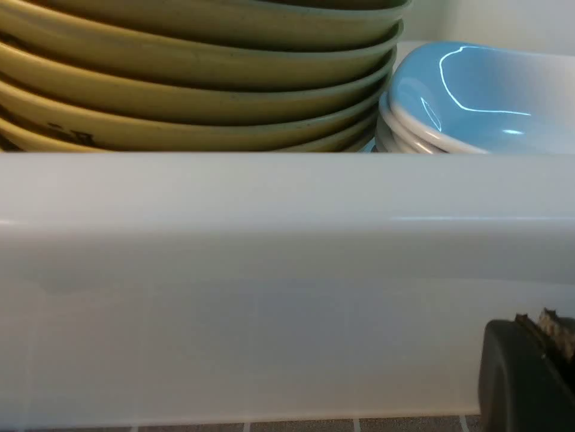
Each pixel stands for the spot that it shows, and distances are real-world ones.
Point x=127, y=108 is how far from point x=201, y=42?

3.5 centimetres

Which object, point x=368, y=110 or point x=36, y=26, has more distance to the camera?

Point x=368, y=110

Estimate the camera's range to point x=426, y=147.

19.2 centimetres

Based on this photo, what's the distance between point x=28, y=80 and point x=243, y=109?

7.6 centimetres

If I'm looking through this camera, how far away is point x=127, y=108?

19.8 centimetres

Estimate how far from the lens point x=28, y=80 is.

20.2 centimetres

